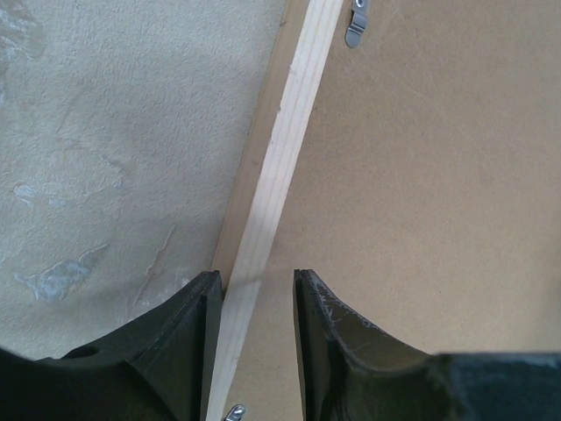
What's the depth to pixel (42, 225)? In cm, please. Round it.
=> 13 centimetres
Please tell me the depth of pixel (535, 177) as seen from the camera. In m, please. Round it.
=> 0.26 metres
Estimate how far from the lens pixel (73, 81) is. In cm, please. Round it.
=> 13 centimetres
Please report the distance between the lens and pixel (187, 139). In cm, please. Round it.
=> 15 centimetres
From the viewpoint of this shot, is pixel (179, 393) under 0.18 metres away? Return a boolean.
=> true
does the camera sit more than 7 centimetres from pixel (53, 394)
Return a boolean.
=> false
